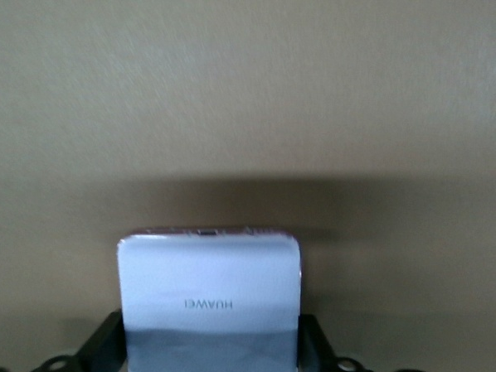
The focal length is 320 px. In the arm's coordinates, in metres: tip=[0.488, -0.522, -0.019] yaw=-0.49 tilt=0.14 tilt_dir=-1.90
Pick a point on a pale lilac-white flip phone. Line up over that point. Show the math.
Pale lilac-white flip phone: pixel (210, 311)
Spot straight below the gripper: (213, 323)
Offset right in the image ≈ 0.000 m
Offset up in the image ≈ 0.023 m
Image right, in the arm's axes = (cos(yaw), sin(yaw)) = (cos(-0.49), sin(-0.49)) = (0.882, -0.471)
Image up, in the arm's axes = (-sin(yaw), cos(yaw)) = (0.471, 0.882)
Move = offset right · image right + offset up · image up = 0.000 · (0.882, -0.471) + 0.023 · (0.471, 0.882) = (0.011, 0.020) m
New position = tip + move = (0.488, -0.522) + (0.011, 0.020) = (0.499, -0.502) m
Length of the move = √(0.011² + 0.020²) = 0.023 m
Lined up before moving (within 0.02 m)? 0.023 ≥ 0.02, so no
